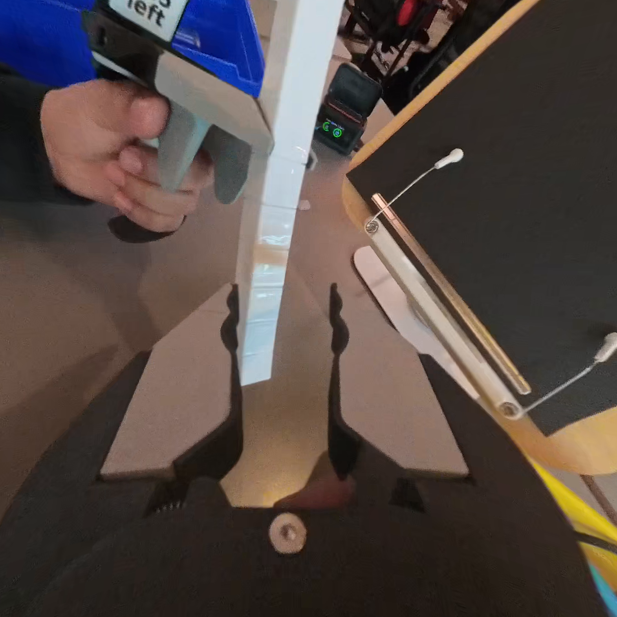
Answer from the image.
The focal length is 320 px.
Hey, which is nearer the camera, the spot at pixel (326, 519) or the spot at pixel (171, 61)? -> The spot at pixel (326, 519)
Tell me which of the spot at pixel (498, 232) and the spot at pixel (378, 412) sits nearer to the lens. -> The spot at pixel (378, 412)
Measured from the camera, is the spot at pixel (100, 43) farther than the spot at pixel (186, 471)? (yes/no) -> Yes
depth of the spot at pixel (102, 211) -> About 0.287 m
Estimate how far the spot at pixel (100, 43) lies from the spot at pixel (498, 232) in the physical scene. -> About 0.294 m
